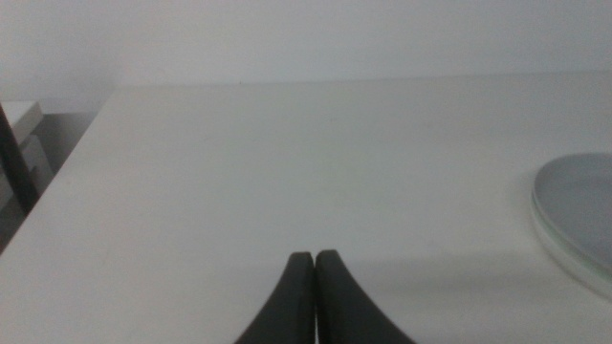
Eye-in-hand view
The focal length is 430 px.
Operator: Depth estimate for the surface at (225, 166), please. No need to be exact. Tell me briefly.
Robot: Maybe 44 centimetres.
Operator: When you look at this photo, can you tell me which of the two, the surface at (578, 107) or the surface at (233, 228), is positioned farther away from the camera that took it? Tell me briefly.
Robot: Farther: the surface at (578, 107)
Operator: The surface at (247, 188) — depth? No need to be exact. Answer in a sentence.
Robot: The surface at (247, 188) sits about 41 centimetres away.
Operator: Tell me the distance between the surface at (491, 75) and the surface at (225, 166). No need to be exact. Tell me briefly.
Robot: About 43 centimetres, straight-line.
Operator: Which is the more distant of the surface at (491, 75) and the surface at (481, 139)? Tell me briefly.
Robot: The surface at (491, 75).
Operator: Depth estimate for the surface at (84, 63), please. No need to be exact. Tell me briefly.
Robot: Close to 57 centimetres.
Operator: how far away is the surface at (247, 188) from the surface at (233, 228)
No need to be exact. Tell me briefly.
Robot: 6 centimetres
